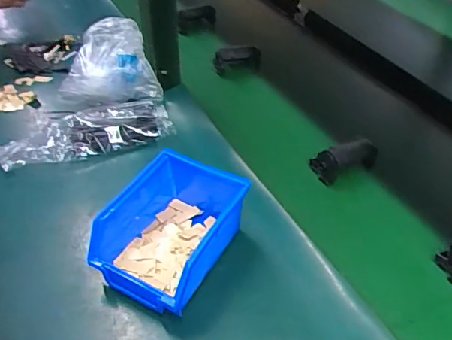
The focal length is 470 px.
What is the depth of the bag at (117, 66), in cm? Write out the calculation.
Edges: (59, 89), (162, 89)
Actual size ~ 15.1 cm
Apparent size = 162 - 59 = 103 px
Depth = focal length * actual size / apparent size = 470 * 15.1 / 103 = 68.9 cm
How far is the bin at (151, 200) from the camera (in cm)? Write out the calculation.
Edges: (207, 165), (120, 292)
Actual size ~ 15.8 cm
Apparent size = sqrt((207 - 120)**2 + (292 - 165)**2) = 154 px
Depth = focal length * actual size / apparent size = 470 * 15.8 / 154 = 48.2 cm
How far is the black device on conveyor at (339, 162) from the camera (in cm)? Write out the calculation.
Edges: (314, 173), (376, 147)
Actual size ~ 8.2 cm
Apparent size = sqrt((376 - 314)**2 + (173 - 147)**2) = 67 px
Depth = focal length * actual size / apparent size = 470 * 8.2 / 67 = 57.5 cm
